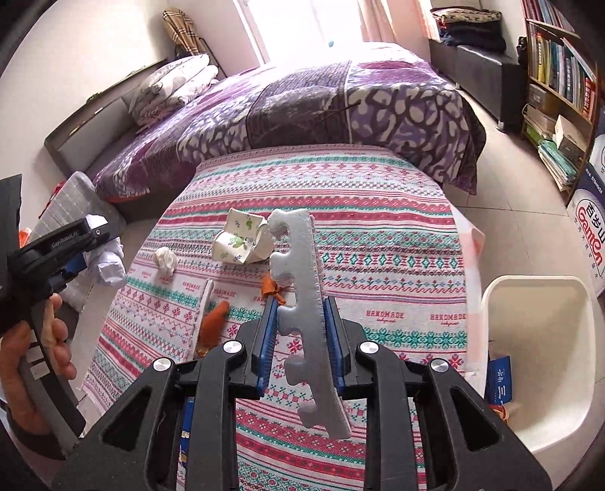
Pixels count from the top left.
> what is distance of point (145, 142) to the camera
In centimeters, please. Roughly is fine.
About 92 centimeters
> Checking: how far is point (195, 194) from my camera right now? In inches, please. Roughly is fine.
About 19 inches
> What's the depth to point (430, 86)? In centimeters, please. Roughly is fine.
About 37 centimeters
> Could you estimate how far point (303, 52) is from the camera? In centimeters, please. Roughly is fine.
About 184 centimeters
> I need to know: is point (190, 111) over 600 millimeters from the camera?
Yes
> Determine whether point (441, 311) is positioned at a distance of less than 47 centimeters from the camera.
Yes
